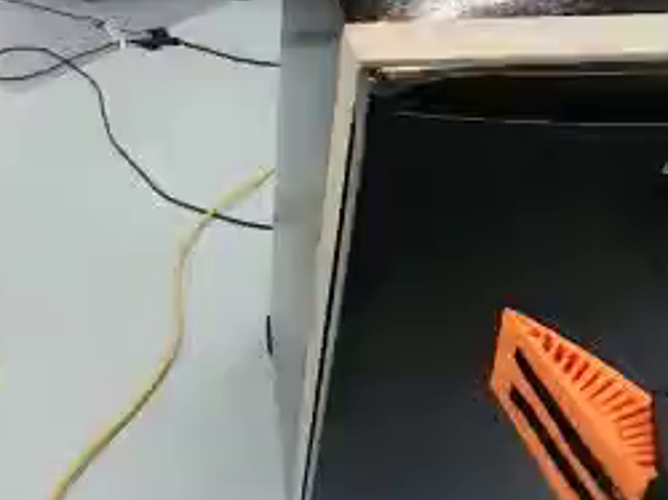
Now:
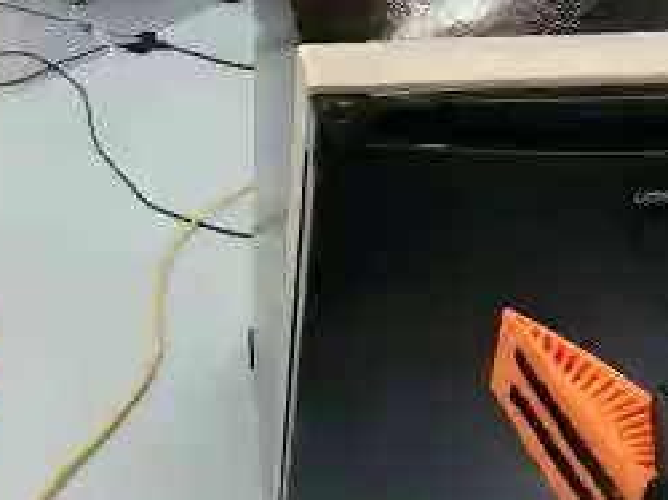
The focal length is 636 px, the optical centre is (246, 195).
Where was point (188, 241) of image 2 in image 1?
[204, 233]
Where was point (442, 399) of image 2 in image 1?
[466, 371]
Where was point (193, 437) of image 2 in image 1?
[211, 421]
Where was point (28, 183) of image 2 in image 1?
[43, 175]
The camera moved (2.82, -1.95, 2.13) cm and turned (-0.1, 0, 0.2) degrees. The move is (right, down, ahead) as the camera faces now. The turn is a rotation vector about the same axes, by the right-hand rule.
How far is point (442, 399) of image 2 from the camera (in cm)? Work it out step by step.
In image 1: (466, 371)
Lens distortion: small
With the camera's turn undone = (466, 371) rotated by (0.1, 0, -0.2) degrees = (467, 369)
Disparity in y = 369 - 399 = -30 px
Pixels from centre = 369 - 195 = 174 px
Depth = (focal length * move down - pixels from centre * move ahead) / disparity = (636 * (-1.95) - 174 * 2.13) / (-30) = (-1240.2 - 370.62) / (-30) = -1610.82 / (-30) = 53.7 cm
